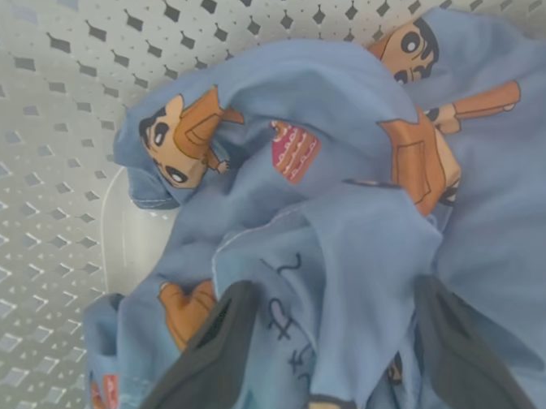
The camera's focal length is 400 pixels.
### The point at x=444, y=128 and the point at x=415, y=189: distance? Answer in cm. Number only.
3.2

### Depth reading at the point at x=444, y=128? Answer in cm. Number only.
13.7

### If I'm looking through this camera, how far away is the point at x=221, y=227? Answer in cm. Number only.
13.4

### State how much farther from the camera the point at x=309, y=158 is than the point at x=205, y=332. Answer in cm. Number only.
4.4

